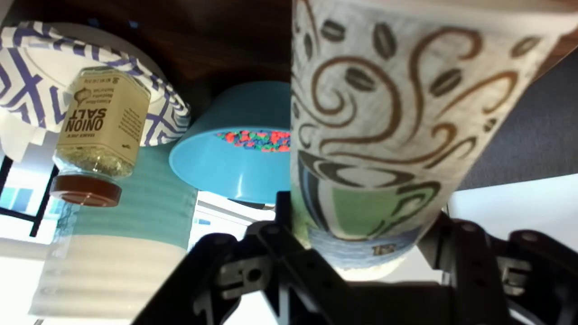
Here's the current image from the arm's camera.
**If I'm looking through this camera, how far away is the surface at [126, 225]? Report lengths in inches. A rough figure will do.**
Depth: 11 inches.

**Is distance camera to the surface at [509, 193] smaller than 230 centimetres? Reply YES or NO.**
YES

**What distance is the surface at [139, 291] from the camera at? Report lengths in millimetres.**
Depth: 282 millimetres.

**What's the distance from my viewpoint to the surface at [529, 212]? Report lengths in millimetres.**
It's 1155 millimetres away.

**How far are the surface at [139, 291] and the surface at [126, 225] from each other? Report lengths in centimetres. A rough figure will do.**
It's about 6 centimetres.

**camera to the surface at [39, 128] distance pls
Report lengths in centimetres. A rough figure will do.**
About 32 centimetres.

